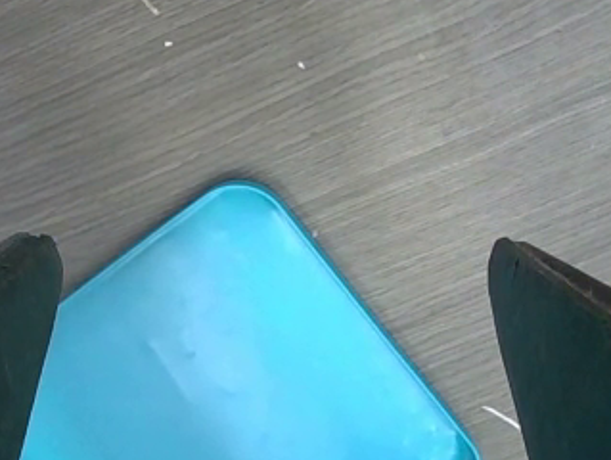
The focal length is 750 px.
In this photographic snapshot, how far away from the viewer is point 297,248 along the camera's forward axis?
1.077 feet

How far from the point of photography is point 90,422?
1.161 ft

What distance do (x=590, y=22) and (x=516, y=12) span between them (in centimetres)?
3.1

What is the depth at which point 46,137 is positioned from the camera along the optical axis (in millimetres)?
315

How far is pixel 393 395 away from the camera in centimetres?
35.0

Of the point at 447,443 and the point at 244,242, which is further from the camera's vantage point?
the point at 447,443

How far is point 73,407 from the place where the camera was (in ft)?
1.154

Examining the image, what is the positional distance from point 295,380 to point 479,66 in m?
0.160

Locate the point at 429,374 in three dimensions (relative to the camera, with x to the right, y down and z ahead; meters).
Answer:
(0.056, 0.065, 0.349)

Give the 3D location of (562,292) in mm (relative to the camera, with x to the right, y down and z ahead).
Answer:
(38, 9, 115)

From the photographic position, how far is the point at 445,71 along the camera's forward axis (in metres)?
0.308

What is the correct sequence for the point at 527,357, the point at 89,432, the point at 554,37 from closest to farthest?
1. the point at 527,357
2. the point at 554,37
3. the point at 89,432

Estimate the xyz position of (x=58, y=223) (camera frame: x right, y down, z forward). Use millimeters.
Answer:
(-108, -3, 326)

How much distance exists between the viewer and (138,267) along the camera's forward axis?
33.1cm

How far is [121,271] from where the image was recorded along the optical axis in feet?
1.087

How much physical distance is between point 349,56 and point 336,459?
0.607 feet

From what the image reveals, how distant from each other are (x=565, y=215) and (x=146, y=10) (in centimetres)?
19.7

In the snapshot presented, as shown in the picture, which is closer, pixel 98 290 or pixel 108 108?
pixel 108 108

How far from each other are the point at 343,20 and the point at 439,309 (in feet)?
0.437

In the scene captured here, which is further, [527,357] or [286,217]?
[286,217]

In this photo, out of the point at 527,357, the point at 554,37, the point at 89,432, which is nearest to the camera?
the point at 527,357

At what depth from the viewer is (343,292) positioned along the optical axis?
0.334 m

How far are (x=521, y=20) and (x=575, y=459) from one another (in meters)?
0.230
